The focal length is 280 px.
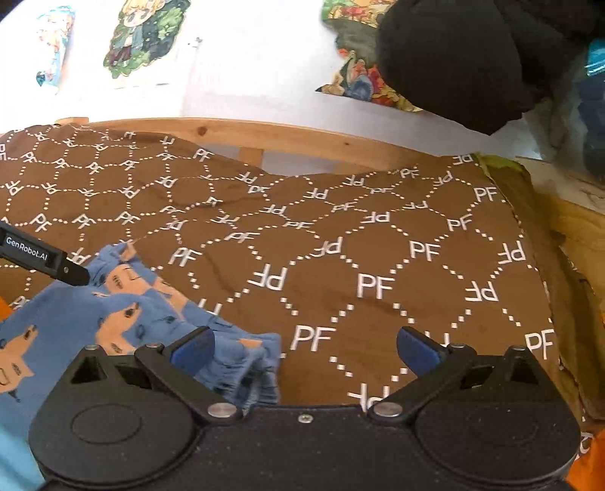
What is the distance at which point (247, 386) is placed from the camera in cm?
14.8

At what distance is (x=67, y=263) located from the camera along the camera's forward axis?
6.43 inches

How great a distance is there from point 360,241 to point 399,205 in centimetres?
10.6

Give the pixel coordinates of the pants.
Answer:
(125, 313)

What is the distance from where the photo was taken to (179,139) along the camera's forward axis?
0.491 meters

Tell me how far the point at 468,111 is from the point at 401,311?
27.1cm

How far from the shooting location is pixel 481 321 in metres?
0.200

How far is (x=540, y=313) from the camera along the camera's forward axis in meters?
0.185

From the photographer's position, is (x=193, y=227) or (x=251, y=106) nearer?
(x=193, y=227)

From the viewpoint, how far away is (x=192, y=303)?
0.241 metres

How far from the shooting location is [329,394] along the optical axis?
0.578 ft

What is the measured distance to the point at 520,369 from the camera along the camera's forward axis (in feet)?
0.222

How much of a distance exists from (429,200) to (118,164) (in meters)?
0.519

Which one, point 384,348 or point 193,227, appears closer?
point 384,348

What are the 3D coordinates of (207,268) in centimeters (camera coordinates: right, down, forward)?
(-10.1, 0.9, 27.5)

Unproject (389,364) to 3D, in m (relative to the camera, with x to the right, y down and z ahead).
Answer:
(0.062, 0.078, 0.193)

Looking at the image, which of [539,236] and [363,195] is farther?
[363,195]

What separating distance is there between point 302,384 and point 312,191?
31.8cm
